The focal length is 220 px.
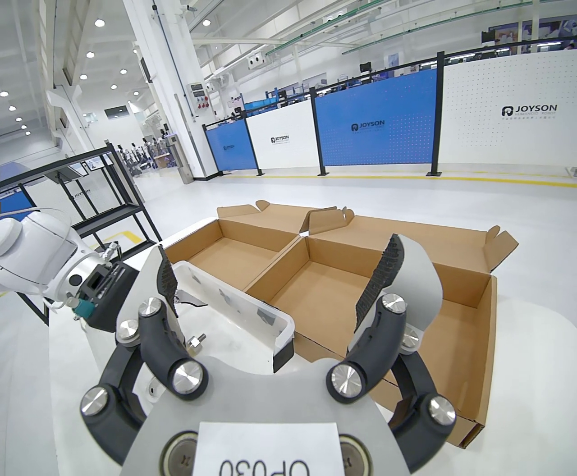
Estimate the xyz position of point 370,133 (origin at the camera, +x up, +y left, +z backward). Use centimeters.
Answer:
(113.6, -109.7, -261.6)

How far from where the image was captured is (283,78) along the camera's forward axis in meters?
5.321

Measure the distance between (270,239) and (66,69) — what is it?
253.20 inches

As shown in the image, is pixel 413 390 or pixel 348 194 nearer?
pixel 413 390

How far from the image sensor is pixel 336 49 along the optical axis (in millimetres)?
4515

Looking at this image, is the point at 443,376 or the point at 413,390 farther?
the point at 443,376

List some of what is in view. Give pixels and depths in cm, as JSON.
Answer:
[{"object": "cardboard box", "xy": [469, 324], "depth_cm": 29.8}, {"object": "white column", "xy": [167, 90], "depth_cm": 363.5}]

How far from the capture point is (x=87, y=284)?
0.251 m

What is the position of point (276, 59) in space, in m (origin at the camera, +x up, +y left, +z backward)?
(4.095, 0.095, -5.228)

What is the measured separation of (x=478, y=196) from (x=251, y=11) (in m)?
5.701

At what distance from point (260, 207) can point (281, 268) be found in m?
0.425

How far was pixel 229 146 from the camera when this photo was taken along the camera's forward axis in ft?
13.263

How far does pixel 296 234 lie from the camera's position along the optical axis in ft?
1.702

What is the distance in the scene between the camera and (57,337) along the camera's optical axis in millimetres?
464

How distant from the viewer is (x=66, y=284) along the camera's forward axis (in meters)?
0.270

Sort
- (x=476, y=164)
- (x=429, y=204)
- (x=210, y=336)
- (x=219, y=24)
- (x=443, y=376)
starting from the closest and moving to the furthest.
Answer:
(x=443, y=376), (x=210, y=336), (x=429, y=204), (x=476, y=164), (x=219, y=24)

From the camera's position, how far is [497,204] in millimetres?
1627

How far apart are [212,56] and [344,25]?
326.0cm
